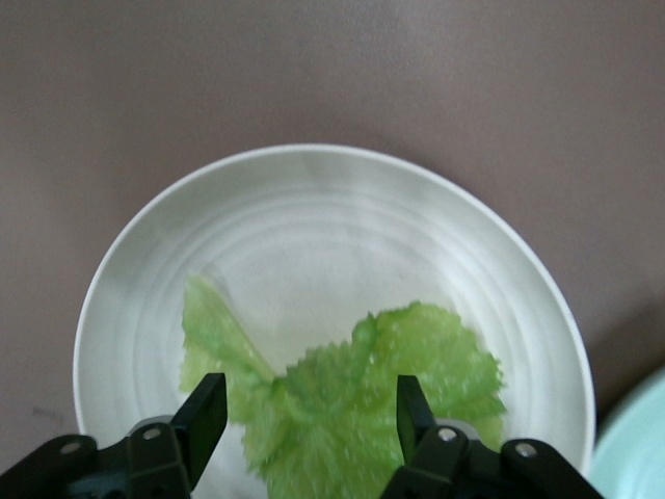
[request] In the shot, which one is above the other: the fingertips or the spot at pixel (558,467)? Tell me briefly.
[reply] In the shot, the fingertips are above the spot at pixel (558,467).
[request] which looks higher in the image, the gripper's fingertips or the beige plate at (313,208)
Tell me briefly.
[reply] The beige plate at (313,208) is higher in the image.
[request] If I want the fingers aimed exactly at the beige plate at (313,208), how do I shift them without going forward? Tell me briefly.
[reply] Roughly 0.0 in right and 3.2 in up.
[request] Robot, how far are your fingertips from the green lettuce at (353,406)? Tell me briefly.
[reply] approx 0.9 in
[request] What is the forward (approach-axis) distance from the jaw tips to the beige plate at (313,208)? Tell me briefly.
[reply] 0.6 in in the pointing direction.
